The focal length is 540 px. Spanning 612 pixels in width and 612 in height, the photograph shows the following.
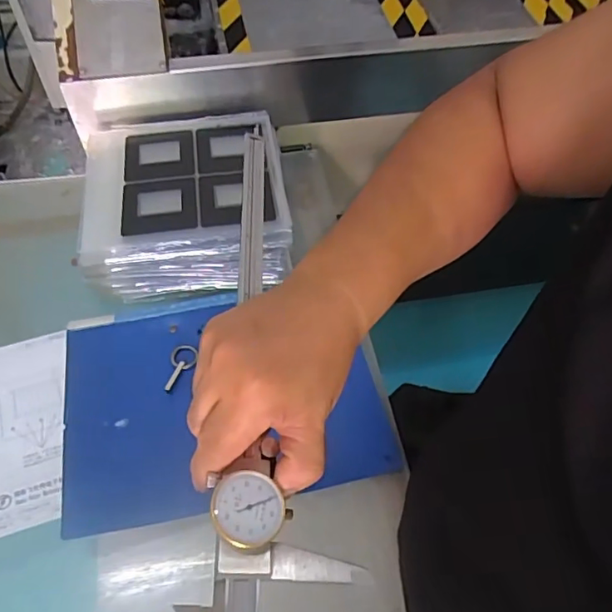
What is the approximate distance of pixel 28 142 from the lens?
193.8 centimetres

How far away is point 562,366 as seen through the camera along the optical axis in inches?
10.41

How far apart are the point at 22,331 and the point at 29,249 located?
0.356 feet

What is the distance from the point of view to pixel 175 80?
0.682 meters

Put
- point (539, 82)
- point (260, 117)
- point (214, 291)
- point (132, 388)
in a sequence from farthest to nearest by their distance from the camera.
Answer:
point (260, 117) → point (214, 291) → point (132, 388) → point (539, 82)

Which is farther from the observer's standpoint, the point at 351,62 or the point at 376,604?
the point at 351,62

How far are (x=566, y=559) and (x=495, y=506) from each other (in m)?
0.071

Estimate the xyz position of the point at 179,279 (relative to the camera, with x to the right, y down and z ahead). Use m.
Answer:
(-0.145, -0.030, 0.621)

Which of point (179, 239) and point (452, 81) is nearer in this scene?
point (179, 239)

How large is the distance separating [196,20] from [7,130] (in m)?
1.126

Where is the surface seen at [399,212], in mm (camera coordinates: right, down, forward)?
(56, -56, 327)

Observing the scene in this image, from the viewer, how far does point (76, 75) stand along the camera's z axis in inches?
26.31

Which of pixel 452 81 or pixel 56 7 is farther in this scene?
pixel 452 81

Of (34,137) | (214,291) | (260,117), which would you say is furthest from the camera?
(34,137)

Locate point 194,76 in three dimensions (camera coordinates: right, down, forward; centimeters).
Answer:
(-14.0, -28.9, 68.3)

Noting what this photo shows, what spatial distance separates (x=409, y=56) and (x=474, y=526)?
609 mm

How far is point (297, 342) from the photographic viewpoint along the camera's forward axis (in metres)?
0.290

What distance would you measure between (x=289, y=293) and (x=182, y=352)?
0.992 ft

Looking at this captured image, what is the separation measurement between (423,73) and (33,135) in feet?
5.548

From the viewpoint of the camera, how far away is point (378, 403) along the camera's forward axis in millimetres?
550

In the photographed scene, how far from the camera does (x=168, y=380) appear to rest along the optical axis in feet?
1.862

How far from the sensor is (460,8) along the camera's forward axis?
1019 mm

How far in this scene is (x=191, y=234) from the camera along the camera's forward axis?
59.3 centimetres
